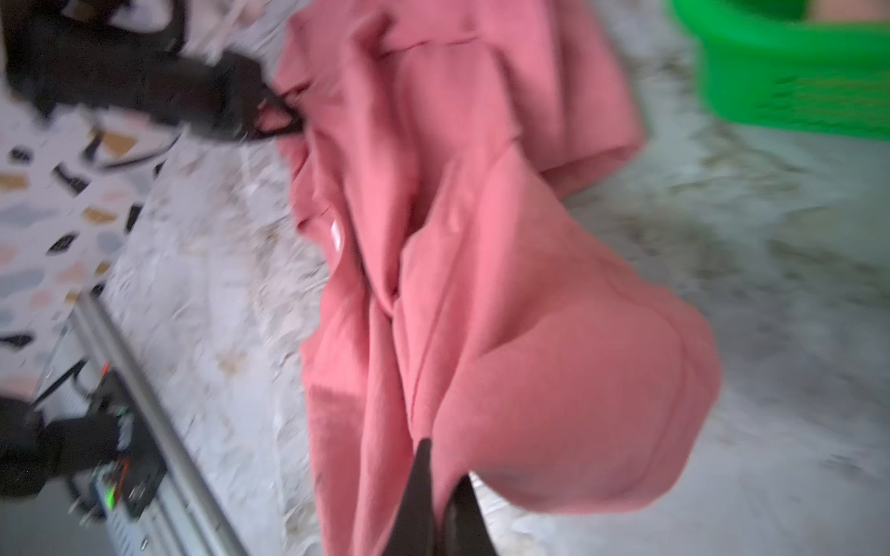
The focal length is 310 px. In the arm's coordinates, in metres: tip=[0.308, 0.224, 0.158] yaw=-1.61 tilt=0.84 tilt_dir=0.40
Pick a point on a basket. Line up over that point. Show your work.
Basket: pixel (786, 72)
Going straight down, the gripper lands at: (522, 405)
Offset right in the picture: about 0.142 m
Offset up in the picture: about 0.145 m
Picture right, in the arm's axes = (cos(yaw), sin(yaw)) = (cos(-1.61), sin(-1.61)) = (-0.039, -0.999)
Picture up, in the arm's axes = (-sin(yaw), cos(yaw)) = (0.999, -0.039)
Move = offset right * picture right + offset up * picture up = 0.142 * (-0.039, -0.999) + 0.145 * (0.999, -0.039) = (0.139, -0.148) m
Goal = tip + move = (0.308, 0.224) + (0.139, -0.148) = (0.447, 0.076) m
Length of the move = sqrt(0.139^2 + (-0.148)^2) = 0.203 m
Lined up before the move (within 0.02 m)? 0.203 >= 0.02, so no
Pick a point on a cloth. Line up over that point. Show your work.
Cloth: pixel (409, 147)
Going straight down, the gripper lands at: (522, 405)
Offset right in the picture: about -0.074 m
Offset up in the picture: about 0.194 m
Picture right, in the arm's axes = (cos(yaw), sin(yaw)) = (cos(-1.61), sin(-1.61)) = (-0.039, -0.999)
Picture up, in the arm's axes = (-sin(yaw), cos(yaw)) = (0.999, -0.039)
Move = offset right * picture right + offset up * picture up = -0.074 * (-0.039, -0.999) + 0.194 * (0.999, -0.039) = (0.197, 0.066) m
Goal = tip + move = (0.308, 0.224) + (0.197, 0.066) = (0.505, 0.290) m
Length of the move = sqrt(0.197^2 + 0.066^2) = 0.208 m
Lined up before the move (within 0.02 m)? 0.208 >= 0.02, so no
